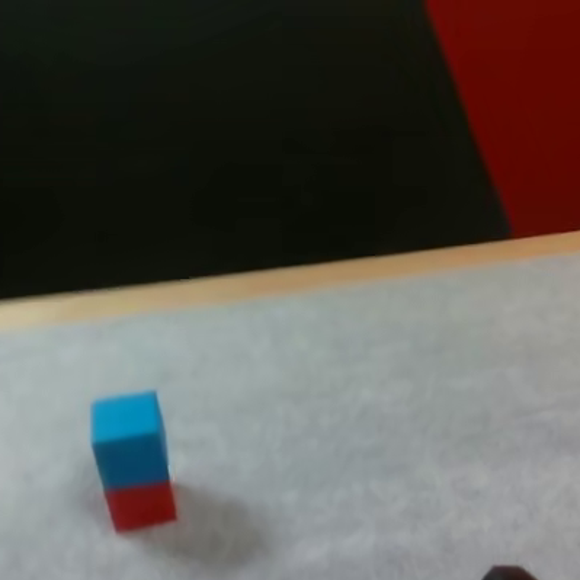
Q: What's the minimum gripper opening that fits around the blue cube at (128, 435) in cm? Roughly is fine.
A: Looks like 4 cm.
Q: depth of the blue cube at (128, 435)
Answer in cm. Roughly is fine.
A: Depth: 49 cm.
